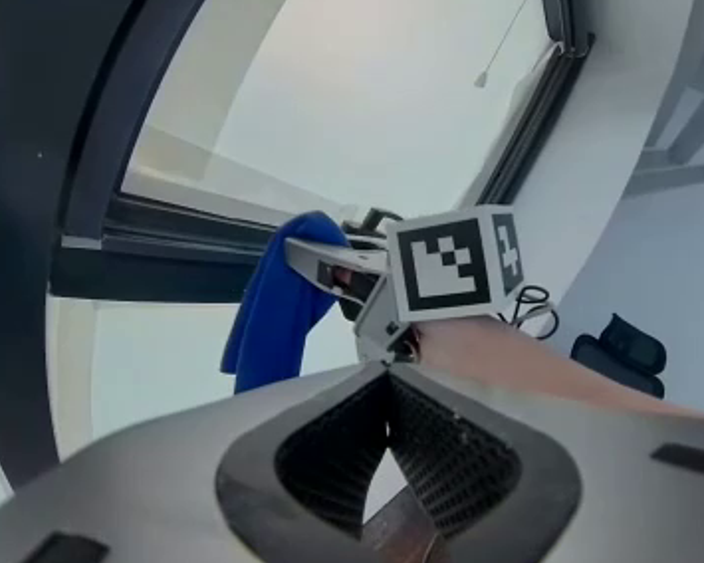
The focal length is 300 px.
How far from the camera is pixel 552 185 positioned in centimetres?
68.5

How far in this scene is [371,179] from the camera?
19.23 inches

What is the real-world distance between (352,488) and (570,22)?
95.4cm

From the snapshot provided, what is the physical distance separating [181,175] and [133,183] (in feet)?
0.198

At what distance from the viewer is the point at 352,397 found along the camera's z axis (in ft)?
0.305

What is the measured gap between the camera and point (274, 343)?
0.282 metres

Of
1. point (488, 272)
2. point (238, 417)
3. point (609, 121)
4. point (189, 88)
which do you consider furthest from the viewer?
point (609, 121)

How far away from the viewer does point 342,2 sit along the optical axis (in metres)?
0.254

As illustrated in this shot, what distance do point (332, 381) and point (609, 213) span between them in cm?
83.7

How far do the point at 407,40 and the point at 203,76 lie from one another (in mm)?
294

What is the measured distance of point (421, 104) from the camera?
442 mm

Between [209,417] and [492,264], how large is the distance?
0.497 feet

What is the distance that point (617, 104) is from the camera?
1.776 ft

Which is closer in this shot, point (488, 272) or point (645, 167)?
point (488, 272)

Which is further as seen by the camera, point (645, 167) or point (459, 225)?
point (645, 167)

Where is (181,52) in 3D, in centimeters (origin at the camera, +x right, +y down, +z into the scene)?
(-16.5, -20.0, 20.8)

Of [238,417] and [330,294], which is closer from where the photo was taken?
[238,417]

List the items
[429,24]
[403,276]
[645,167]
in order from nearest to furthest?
1. [403,276]
2. [429,24]
3. [645,167]

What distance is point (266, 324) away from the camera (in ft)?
0.910

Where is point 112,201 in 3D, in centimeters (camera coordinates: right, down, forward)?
(-20.3, -5.7, 21.3)

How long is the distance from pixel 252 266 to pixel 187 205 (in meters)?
0.100

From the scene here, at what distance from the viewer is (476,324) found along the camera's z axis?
0.179 m

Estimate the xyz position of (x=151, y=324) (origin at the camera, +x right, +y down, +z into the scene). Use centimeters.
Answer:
(-27.0, 6.7, 38.2)
